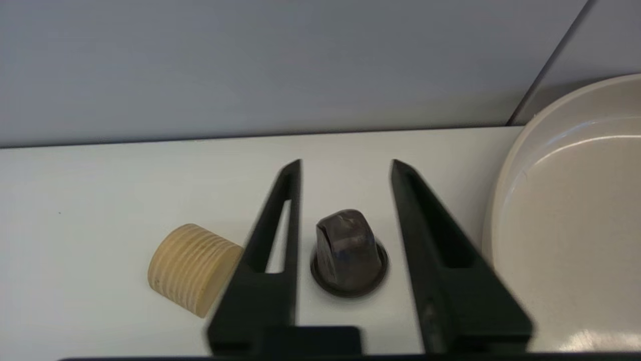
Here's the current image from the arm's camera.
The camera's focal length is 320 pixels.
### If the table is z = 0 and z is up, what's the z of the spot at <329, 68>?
about 48 millimeters

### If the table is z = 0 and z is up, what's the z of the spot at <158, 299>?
about 0 millimeters

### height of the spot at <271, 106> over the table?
about 23 millimeters

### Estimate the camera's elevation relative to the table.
about 162 millimeters

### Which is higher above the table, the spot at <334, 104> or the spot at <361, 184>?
the spot at <334, 104>

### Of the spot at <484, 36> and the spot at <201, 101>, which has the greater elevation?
the spot at <484, 36>

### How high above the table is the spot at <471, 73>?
about 41 millimeters

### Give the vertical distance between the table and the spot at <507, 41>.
about 59 millimeters

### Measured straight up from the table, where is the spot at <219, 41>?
about 67 millimeters

